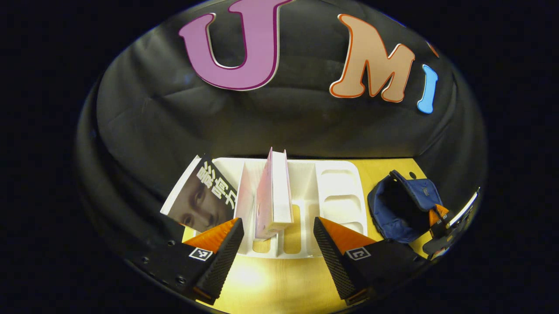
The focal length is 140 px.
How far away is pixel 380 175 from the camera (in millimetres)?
519

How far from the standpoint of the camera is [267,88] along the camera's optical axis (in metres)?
0.298

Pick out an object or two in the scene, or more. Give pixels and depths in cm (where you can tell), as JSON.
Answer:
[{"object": "pink book", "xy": [273, 196], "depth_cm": 18.7}, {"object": "dark cover", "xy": [203, 196], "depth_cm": 23.1}, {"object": "white bookshelf", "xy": [336, 192], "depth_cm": 27.2}, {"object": "bag", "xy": [401, 205]}]

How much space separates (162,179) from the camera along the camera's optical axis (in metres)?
0.409

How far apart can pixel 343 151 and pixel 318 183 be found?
1.102 ft

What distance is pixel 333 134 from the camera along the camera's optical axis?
448 millimetres

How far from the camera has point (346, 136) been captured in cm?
45.9

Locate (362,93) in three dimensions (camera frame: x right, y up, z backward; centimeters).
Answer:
(22.9, 20.8, -29.8)

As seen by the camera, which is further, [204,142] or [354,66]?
[204,142]

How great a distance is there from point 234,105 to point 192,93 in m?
0.133

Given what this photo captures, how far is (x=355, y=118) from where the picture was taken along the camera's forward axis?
0.385 m

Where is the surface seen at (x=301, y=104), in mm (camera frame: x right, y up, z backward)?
(59, 165, -343)

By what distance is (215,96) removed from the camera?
1.020 ft

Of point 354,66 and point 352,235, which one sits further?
point 354,66

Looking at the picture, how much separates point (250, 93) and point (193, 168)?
24.1 centimetres

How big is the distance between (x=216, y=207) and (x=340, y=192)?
0.876 ft

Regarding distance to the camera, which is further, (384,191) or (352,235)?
(384,191)

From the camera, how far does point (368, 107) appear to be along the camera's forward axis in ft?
1.130
